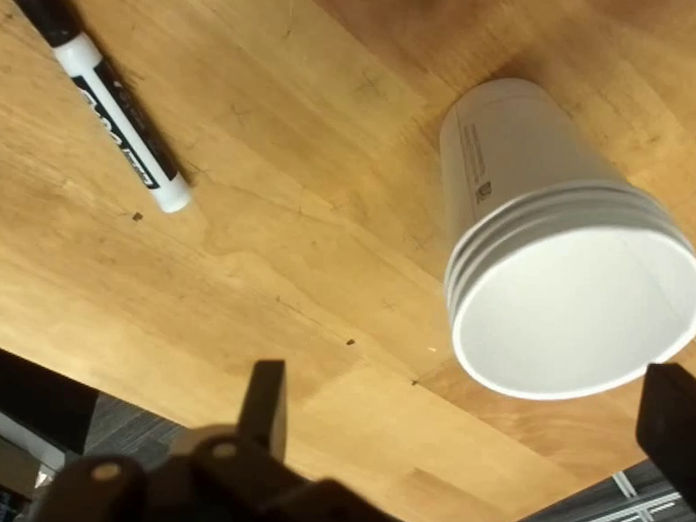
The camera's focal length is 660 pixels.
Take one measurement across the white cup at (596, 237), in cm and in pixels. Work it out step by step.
True span ≈ 7.4 cm
Endpoints: (456, 241), (682, 235)
Span in the image = √((682 - 456)² + (241 - 235)²) = 226 px
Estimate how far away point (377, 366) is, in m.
0.458
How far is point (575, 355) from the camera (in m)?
0.264
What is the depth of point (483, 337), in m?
0.250
